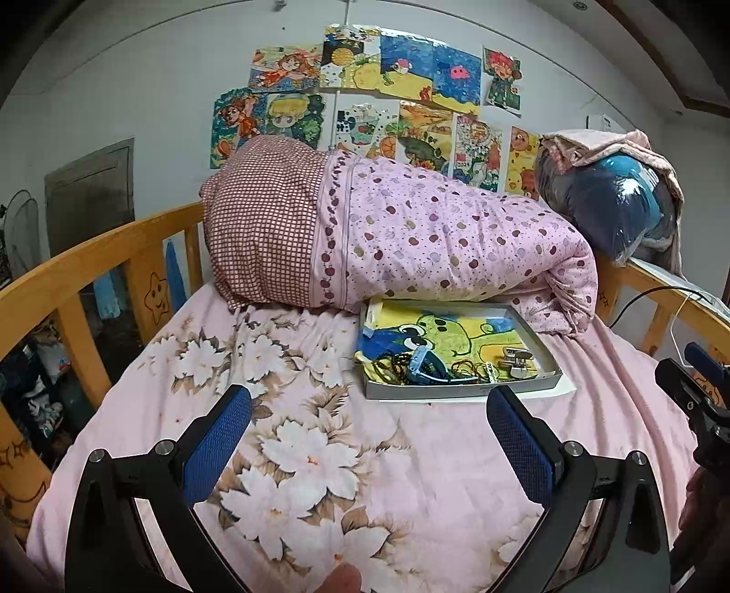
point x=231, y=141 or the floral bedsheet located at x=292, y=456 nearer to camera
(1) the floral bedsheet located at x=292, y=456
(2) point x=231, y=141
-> 1
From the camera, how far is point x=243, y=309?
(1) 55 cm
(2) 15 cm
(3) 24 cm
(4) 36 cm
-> 1
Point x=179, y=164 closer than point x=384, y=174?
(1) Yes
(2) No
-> 2
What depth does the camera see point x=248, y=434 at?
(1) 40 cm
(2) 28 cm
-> 2
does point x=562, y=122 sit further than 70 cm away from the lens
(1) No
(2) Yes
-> 2
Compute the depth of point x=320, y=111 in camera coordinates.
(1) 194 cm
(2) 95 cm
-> 2
